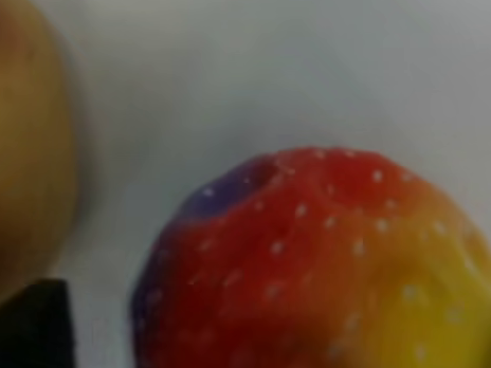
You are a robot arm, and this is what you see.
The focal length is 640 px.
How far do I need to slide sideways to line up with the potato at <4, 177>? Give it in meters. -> 0.050 m left, approximately.
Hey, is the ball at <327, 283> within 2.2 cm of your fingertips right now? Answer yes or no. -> no
